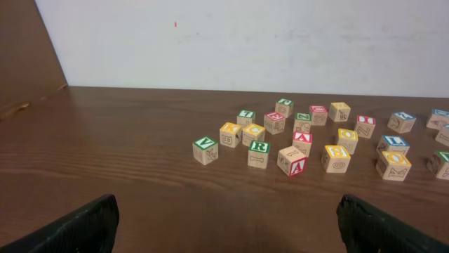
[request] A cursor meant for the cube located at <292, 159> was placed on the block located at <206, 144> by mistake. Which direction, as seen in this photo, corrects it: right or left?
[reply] right
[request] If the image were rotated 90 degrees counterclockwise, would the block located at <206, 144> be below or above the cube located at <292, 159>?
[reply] below
